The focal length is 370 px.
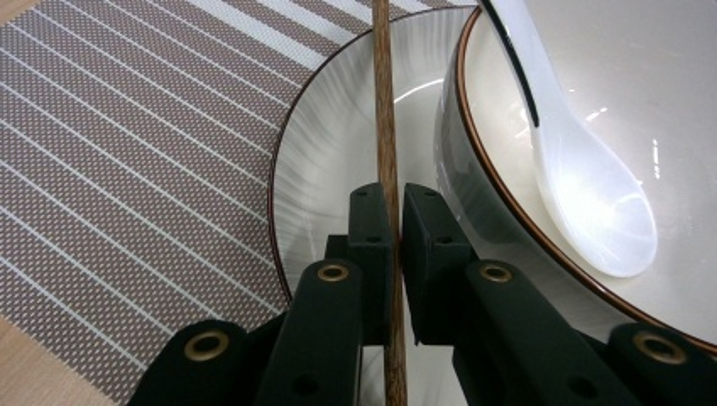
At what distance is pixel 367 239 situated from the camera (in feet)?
0.26

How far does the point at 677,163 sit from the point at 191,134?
0.599ft

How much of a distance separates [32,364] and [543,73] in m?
0.18

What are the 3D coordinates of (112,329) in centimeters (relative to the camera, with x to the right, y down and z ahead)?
(-8.4, 4.3, 12.5)

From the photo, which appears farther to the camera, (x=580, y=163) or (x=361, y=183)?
(x=361, y=183)

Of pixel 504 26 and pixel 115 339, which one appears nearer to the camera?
pixel 504 26

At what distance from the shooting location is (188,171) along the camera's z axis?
0.495 ft

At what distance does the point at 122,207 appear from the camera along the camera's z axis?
14.3 cm

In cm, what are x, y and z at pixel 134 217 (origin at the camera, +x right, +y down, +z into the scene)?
(-8.7, 0.5, 14.1)

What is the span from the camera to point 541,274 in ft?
0.24

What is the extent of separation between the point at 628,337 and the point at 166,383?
6.9cm

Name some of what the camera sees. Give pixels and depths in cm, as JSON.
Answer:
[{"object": "plate", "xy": [330, 170], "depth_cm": 14.2}, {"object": "thin brown wooden chopstick", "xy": [383, 119], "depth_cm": 11.4}, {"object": "bowl", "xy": [609, 93], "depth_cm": 12.3}]

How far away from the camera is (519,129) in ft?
0.37

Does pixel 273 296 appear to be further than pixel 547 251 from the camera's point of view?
Yes

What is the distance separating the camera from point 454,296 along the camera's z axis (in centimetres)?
7.6

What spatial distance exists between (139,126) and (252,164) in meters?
0.05

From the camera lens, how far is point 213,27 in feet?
0.61

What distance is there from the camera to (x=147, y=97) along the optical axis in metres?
0.17
